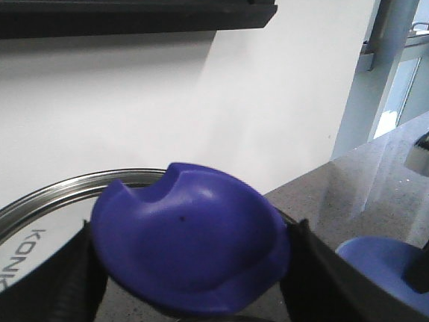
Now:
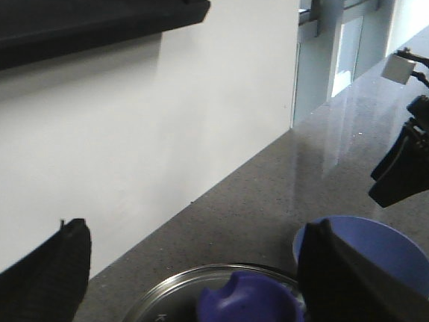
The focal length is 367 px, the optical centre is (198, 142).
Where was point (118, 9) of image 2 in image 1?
out of view
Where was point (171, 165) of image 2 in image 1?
hidden
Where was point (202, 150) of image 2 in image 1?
[233, 167]
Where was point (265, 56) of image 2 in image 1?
[318, 78]
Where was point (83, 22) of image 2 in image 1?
[135, 0]
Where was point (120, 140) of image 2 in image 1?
[149, 140]
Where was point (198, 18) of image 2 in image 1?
[260, 22]
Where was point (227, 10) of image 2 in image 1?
[289, 22]
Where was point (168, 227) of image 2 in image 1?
hidden
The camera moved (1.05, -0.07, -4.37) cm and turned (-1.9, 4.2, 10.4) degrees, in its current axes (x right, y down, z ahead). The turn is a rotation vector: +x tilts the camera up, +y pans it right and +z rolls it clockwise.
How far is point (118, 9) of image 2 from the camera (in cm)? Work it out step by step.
Same point in image 1: out of view, so can't triangulate
Estimated depth: about 32.4 cm
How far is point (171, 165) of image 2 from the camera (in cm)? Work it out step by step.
Same point in image 1: hidden, so can't triangulate
Estimated depth: about 54.5 cm
